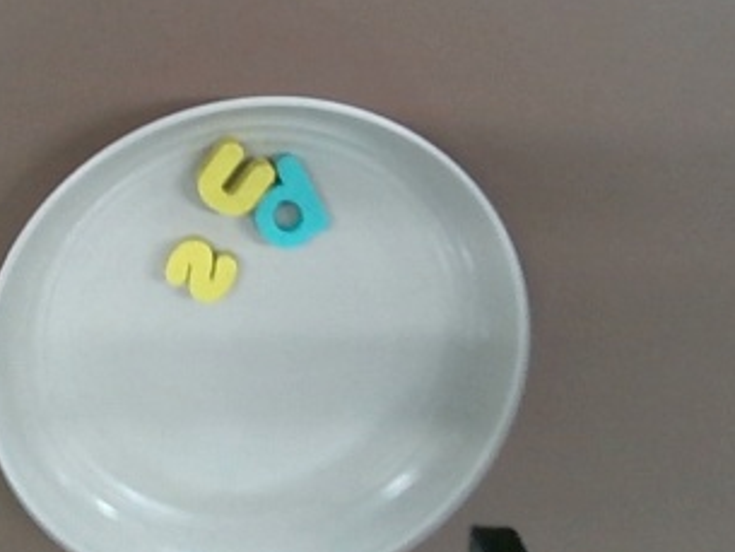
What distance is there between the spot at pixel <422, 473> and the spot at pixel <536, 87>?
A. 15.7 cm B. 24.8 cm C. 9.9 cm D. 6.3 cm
A.
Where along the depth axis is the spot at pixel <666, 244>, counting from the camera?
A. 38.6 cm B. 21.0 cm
A.
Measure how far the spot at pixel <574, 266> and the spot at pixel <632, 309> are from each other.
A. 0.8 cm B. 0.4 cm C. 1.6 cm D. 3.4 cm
D.
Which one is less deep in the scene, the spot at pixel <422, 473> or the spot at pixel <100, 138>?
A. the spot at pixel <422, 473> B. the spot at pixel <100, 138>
B.
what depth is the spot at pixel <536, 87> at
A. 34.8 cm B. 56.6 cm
A.
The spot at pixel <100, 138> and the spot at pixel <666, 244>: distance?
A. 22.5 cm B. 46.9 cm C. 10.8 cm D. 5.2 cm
A.
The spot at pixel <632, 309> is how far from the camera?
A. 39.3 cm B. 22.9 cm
A.
